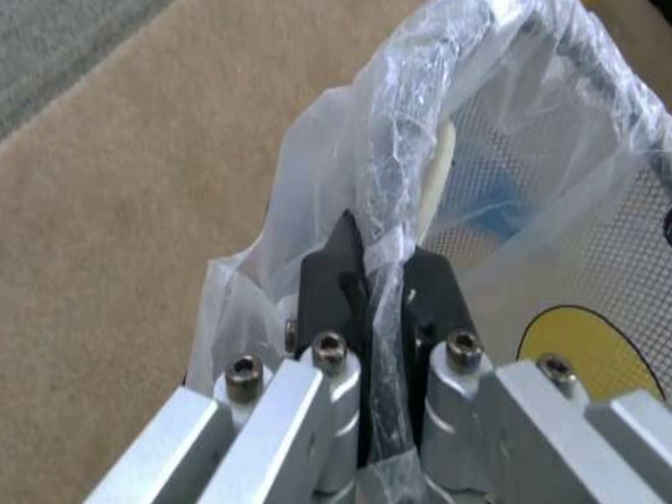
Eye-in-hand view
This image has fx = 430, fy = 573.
Is the spot at pixel (276, 17) or the spot at pixel (626, 248) the nearer one?
Answer:
spot at pixel (626, 248)
distance from camera to the spot at pixel (16, 216)? I need it in meters.
Answer:
0.376
Can you estimate how far the spot at pixel (117, 109) is from the spot at pixel (599, 65)? I need it in meters.
Answer:
0.449
What distance separates the spot at pixel (17, 74) from the camera? I need it in meters.
Answer:
0.420
What distance is the spot at pixel (599, 65) from the camera at? I need it in meters.
Answer:
0.172
Compute the depth of the spot at pixel (544, 460) in camera coordinates. I need it in meters.
Answer:
0.070
